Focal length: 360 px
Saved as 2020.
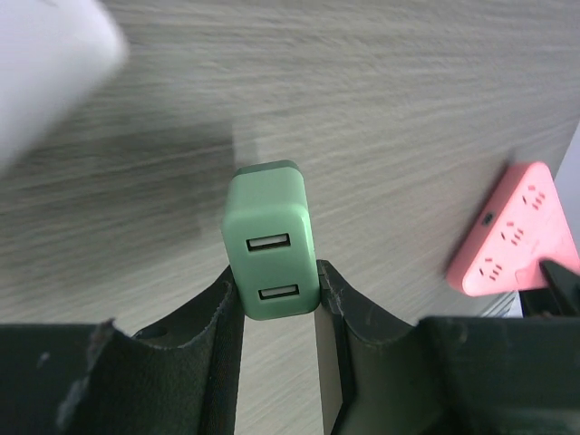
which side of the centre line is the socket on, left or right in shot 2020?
right
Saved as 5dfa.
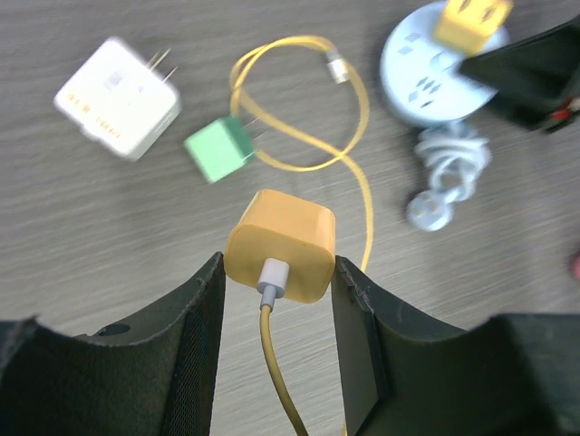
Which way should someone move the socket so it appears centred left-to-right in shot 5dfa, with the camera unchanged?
left
